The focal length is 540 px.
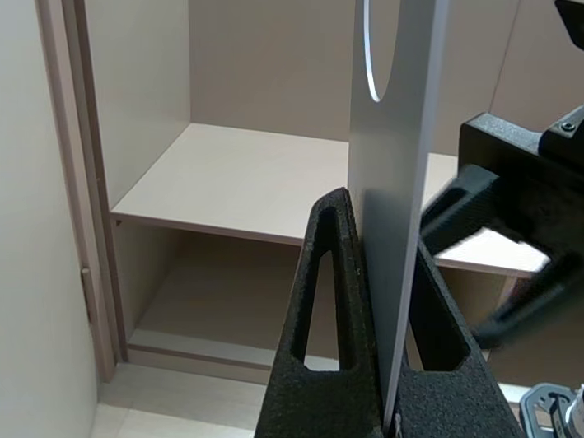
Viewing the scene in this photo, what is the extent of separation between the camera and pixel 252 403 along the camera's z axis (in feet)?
3.62

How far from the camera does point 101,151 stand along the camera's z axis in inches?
35.75

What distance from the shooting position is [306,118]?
1279mm

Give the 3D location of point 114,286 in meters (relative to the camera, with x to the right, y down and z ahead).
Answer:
(-0.340, 0.130, 1.030)

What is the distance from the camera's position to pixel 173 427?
1038mm

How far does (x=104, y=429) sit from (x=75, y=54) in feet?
2.22

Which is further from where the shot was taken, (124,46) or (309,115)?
(309,115)

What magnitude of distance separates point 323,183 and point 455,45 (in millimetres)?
407

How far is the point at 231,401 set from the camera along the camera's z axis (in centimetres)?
110.3

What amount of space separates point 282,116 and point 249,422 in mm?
694

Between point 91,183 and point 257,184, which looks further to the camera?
point 257,184

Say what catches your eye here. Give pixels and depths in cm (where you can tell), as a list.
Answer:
- closet shelf (241, 175): 113.8 cm
- sign (399, 92)

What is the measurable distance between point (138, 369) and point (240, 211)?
0.41 metres

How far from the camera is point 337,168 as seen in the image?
3.907ft

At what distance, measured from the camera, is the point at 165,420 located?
1.05 metres

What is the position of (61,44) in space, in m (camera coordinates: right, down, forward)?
(-0.341, -0.259, 0.802)

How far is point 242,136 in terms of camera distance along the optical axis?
128.4 cm

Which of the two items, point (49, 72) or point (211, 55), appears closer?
point (49, 72)
